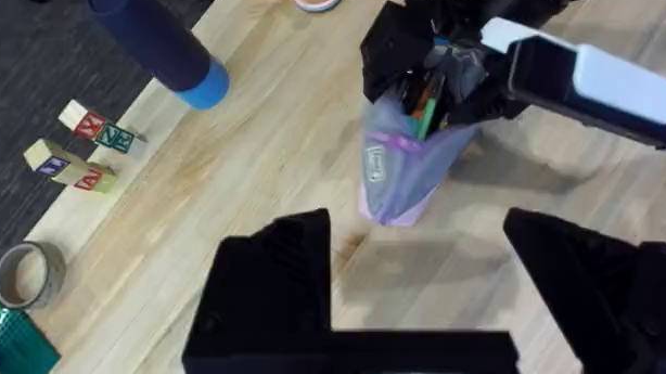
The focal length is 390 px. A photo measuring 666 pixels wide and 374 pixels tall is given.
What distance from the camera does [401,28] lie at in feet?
1.041

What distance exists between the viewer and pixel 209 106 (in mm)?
569

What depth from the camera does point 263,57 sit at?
57.3 cm

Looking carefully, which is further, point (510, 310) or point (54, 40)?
point (54, 40)

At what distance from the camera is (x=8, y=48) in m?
1.811

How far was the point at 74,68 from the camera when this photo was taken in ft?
5.620

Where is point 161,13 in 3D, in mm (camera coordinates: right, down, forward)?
(-188, -189, 431)

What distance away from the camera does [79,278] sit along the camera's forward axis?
0.550 m

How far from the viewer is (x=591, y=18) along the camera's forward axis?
0.496 metres

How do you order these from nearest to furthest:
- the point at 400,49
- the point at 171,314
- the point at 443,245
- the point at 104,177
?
the point at 400,49
the point at 443,245
the point at 171,314
the point at 104,177

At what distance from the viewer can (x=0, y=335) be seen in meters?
0.545

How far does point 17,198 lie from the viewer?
1622 mm

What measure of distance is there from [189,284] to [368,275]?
23.6cm

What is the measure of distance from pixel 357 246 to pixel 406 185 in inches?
4.30

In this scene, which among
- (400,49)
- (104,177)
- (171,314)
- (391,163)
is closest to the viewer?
(400,49)

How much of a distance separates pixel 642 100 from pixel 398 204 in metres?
0.252

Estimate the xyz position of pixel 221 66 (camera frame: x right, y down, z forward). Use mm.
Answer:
(-158, -171, 560)

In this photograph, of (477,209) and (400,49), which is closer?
(400,49)

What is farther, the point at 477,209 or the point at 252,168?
the point at 252,168

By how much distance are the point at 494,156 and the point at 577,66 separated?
29.6 cm

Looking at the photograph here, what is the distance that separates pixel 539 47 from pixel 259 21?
1.587 feet

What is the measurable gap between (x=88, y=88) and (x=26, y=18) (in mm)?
538

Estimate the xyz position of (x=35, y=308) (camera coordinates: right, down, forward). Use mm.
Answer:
(-412, 168, 539)
